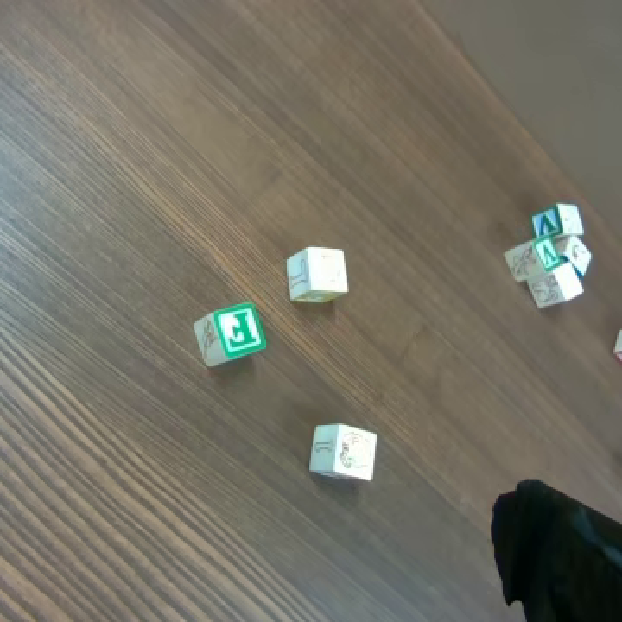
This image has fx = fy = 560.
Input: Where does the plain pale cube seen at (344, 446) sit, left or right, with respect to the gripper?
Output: right
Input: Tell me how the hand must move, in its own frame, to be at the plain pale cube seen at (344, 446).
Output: 6.6 cm right / 15.6 cm down / 20.5 cm forward
